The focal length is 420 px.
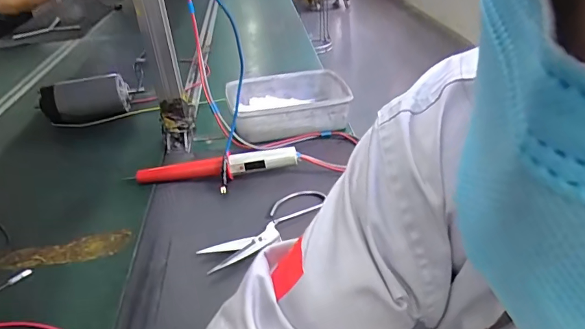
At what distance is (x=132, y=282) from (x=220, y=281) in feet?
0.329

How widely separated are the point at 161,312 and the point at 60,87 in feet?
1.934

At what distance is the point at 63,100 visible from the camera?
2.823 feet

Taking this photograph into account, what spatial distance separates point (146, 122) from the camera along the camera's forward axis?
0.867 meters

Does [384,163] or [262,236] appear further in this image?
[262,236]

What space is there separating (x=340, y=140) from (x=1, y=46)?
4.502 feet

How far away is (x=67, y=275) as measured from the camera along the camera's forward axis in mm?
523

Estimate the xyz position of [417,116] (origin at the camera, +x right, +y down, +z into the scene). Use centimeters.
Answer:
(6.3, -2.4, 21.3)

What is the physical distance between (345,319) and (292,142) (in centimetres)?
54.1

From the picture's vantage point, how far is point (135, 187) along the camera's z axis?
652 millimetres

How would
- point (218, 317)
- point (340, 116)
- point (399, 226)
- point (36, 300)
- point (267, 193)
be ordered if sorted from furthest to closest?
1. point (340, 116)
2. point (267, 193)
3. point (36, 300)
4. point (218, 317)
5. point (399, 226)

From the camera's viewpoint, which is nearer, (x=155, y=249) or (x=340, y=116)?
(x=155, y=249)

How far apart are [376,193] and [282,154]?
0.445 meters

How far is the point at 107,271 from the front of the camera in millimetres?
513

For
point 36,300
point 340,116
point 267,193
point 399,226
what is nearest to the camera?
point 399,226

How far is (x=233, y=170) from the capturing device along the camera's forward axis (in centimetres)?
65.4

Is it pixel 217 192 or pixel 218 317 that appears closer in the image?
pixel 218 317

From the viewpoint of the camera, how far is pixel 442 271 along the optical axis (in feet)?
0.700

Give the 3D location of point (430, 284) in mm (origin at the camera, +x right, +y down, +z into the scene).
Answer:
(72, 62, 218)

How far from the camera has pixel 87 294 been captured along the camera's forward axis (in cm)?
49.2

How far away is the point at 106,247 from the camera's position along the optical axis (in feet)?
1.846

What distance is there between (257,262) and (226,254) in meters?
0.273

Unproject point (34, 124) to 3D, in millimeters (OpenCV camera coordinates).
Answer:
(-530, -83, 868)
